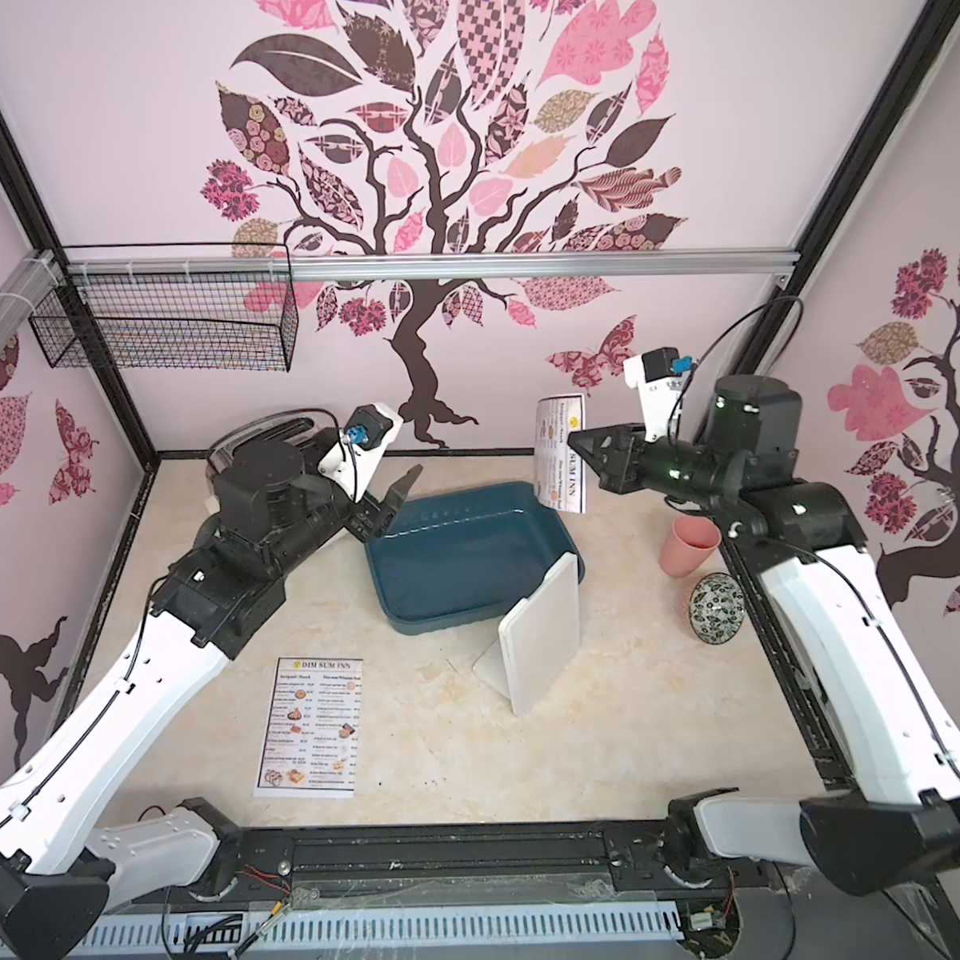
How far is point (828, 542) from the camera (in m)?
0.470
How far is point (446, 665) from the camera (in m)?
0.935
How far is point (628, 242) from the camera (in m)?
0.949
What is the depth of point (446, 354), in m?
1.117
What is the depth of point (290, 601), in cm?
103.0
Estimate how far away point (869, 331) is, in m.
0.833
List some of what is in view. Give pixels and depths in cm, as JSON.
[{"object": "white acrylic menu holder", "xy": [545, 625], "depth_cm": 89.1}, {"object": "black wire basket", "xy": [237, 320], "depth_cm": 81.7}]
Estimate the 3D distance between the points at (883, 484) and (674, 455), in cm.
47.6
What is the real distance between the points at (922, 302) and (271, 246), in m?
0.916
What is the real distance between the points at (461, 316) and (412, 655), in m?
0.604
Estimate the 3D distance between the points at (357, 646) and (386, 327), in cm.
57.2
